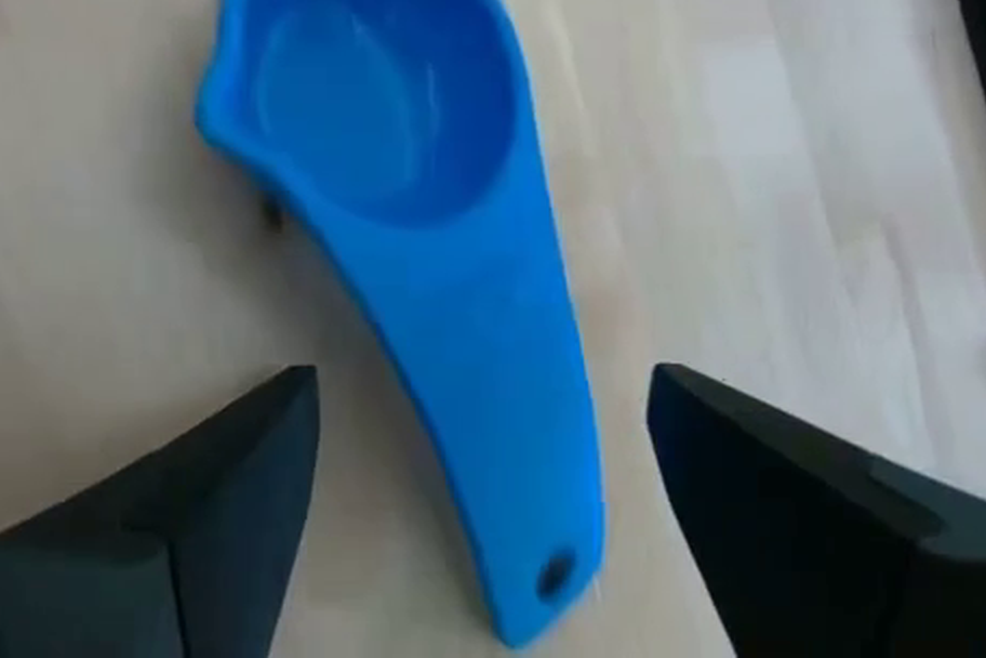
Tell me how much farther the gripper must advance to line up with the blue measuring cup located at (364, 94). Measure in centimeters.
1.7 centimeters along the approach axis.
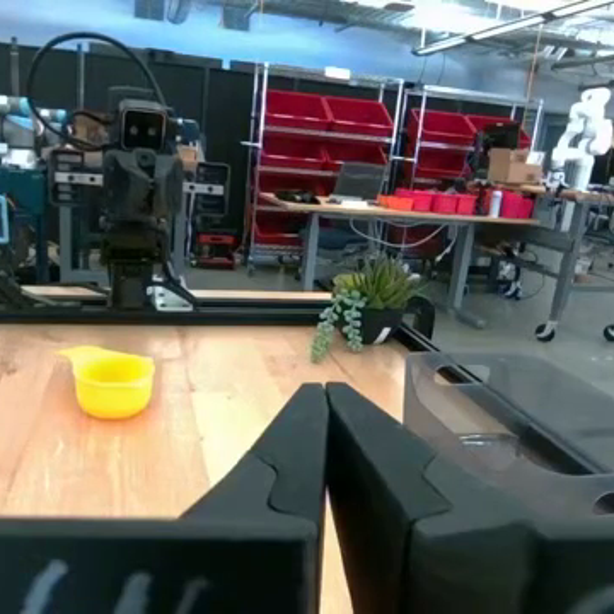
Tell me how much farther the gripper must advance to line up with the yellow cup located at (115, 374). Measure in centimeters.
36.0 centimeters along the approach axis.
